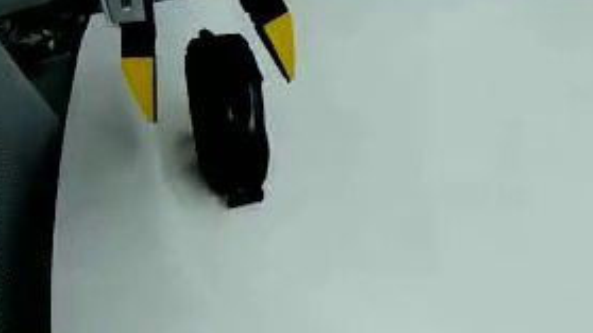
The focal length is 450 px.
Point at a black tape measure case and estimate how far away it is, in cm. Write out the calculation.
Pixel: (222, 73)
Edge pixels: (218, 37), (238, 203)
Size in the image = sqrt((238 - 218)**2 + (203 - 37)**2) = 167 px
Physical size ~ 11.0 cm
Distance from the camera = focal length * physical size / size in the image = 450 * 11.0 / 167 = 29.6 cm
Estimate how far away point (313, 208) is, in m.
0.286
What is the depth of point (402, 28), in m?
0.534
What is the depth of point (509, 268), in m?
0.251
